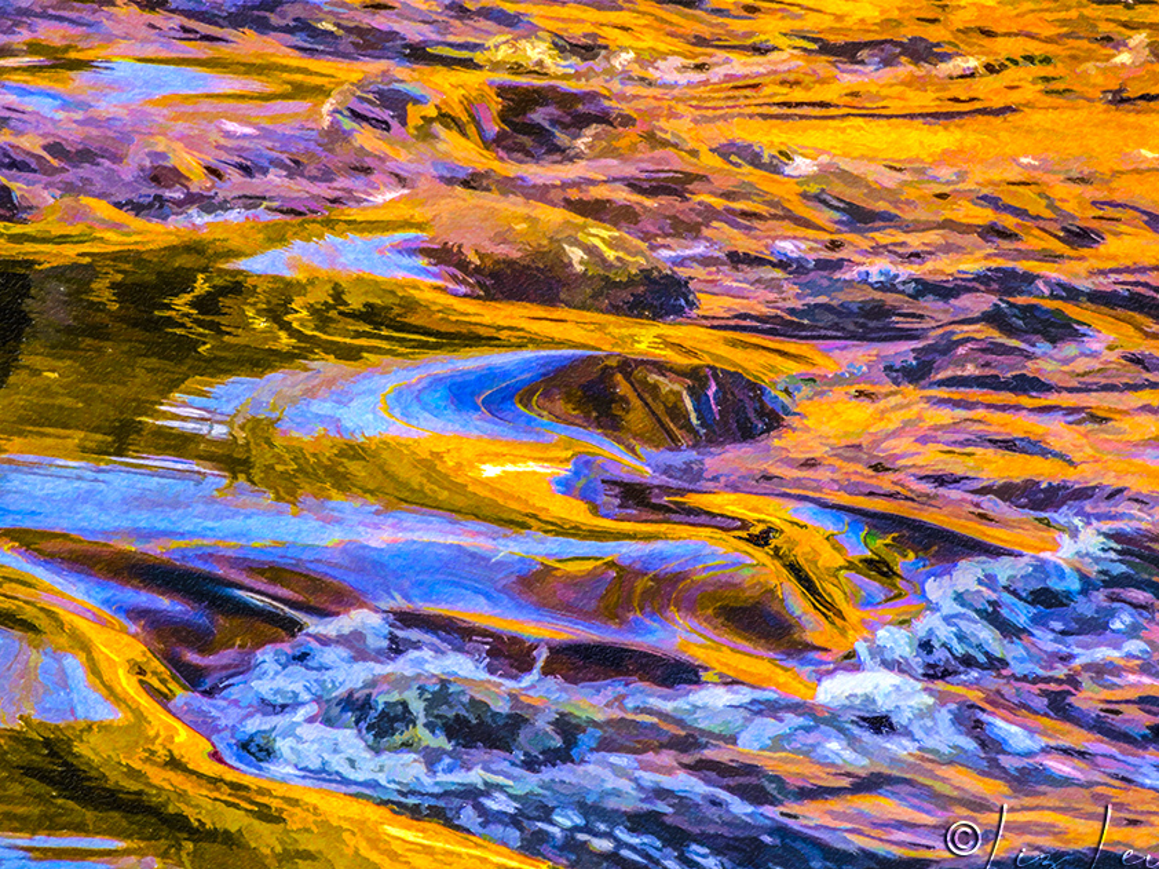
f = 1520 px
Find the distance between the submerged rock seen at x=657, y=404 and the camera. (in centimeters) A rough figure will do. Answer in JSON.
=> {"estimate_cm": 236}
